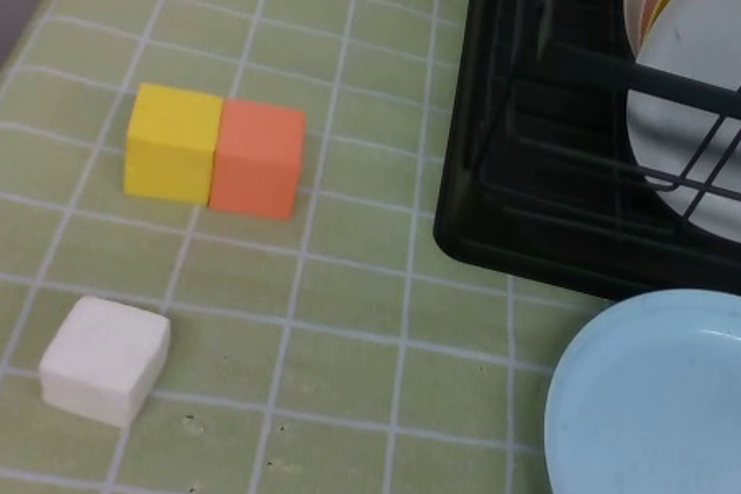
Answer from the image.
### Any idea how wide the white block is?
approximately 3.9 cm

### Of the light blue plate and the white block, which one is farther from the camera?
the light blue plate

